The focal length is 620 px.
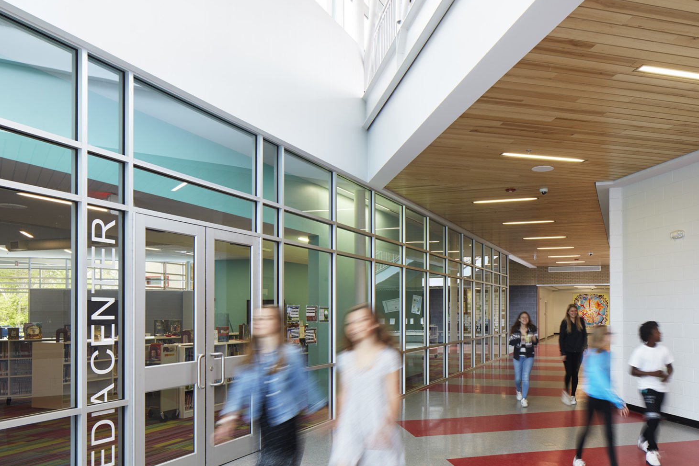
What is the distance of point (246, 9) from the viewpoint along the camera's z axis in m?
6.33

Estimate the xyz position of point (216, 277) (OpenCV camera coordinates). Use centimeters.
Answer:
(-126, 42, 595)

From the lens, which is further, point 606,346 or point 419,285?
point 419,285

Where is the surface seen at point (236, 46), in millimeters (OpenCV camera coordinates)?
(-1104, -1837, 6109)

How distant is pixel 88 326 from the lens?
14.9 ft

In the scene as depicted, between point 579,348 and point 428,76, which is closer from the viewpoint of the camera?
point 428,76

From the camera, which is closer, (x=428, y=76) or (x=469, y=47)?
(x=469, y=47)

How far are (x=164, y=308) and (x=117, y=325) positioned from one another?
20.6 inches

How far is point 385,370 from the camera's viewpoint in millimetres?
3523

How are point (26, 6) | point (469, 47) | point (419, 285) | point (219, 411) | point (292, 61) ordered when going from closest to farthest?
point (26, 6)
point (469, 47)
point (219, 411)
point (292, 61)
point (419, 285)

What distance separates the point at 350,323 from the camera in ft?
12.0

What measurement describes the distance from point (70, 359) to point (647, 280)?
7486 millimetres

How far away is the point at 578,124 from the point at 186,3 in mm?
3954

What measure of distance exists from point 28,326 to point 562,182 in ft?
24.6

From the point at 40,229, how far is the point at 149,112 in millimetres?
1434

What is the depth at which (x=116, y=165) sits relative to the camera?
16.1ft

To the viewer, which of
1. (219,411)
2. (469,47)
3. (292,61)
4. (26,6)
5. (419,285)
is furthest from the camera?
(419,285)

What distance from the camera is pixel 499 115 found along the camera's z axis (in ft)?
19.5

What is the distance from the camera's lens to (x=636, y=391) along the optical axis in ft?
28.3

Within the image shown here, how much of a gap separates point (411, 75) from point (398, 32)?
0.52 m

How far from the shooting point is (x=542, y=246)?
19077mm

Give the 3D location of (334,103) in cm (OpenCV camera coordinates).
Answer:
(-20, -173, 819)

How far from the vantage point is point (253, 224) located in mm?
6551
